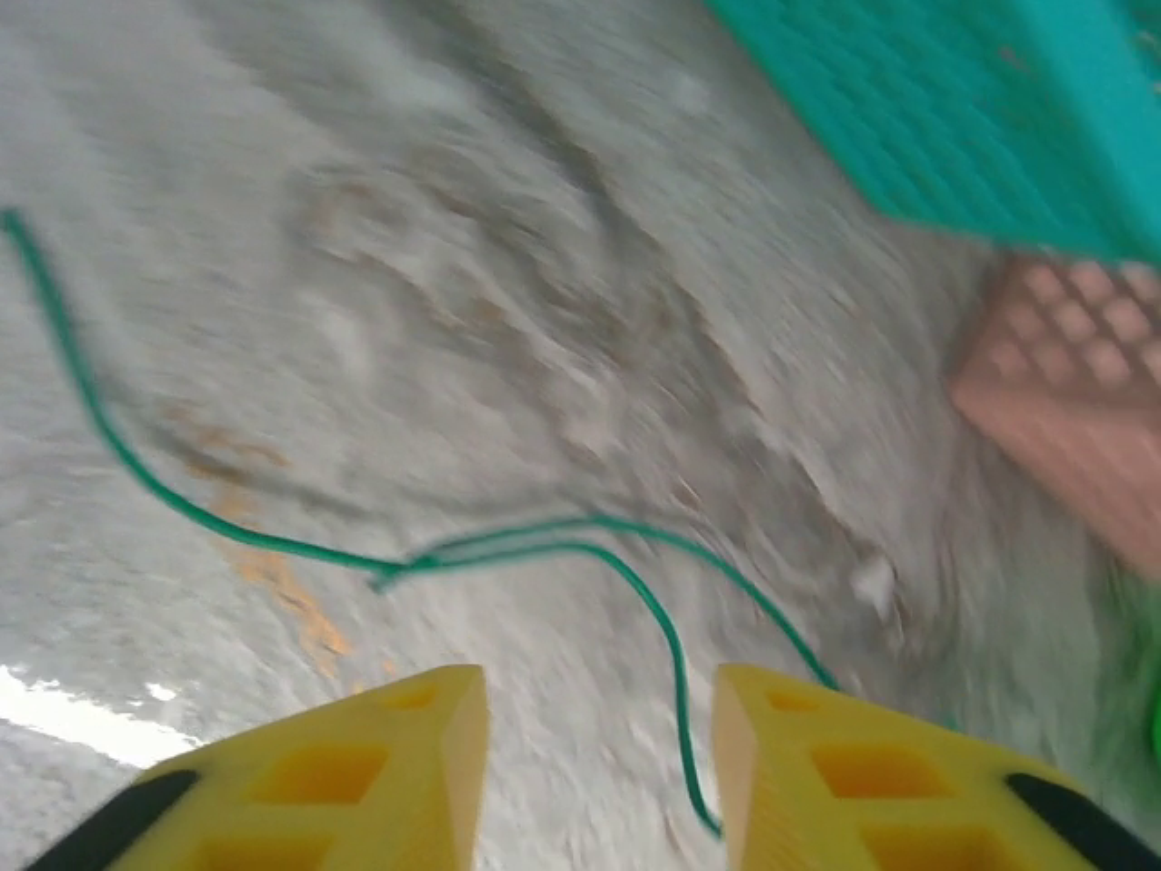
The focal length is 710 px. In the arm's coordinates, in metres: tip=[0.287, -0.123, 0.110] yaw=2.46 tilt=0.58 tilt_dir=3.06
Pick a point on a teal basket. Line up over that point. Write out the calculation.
Teal basket: pixel (1002, 118)
Spot straight below the gripper: (413, 532)
Gap right in the picture ≈ 0.104 m
Gap up in the picture ≈ 0.092 m
Picture right, in the arm's axes = (cos(yaw), sin(yaw)) = (cos(2.46), sin(2.46)) = (-0.777, 0.630)
Picture up, in the arm's axes = (-sin(yaw), cos(yaw)) = (-0.630, -0.777)
Move = gap right · picture right + gap up · picture up = 0.104 · (-0.777, 0.630) + 0.092 · (-0.630, -0.777) = (-0.139, -0.006) m
New position = tip + move = (0.287, -0.123) + (-0.139, -0.006) = (0.148, -0.129) m
Distance to move = √((-0.139)² + (-0.006)²) = 0.139 m
Lined up to begin with (within 0.02 m)? 0.139 ≥ 0.02, so no
